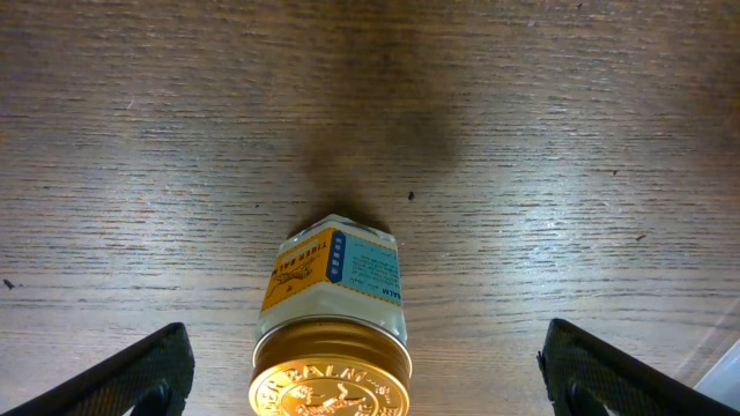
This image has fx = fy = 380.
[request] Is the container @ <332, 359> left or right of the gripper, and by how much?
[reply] 0.7 cm to the left
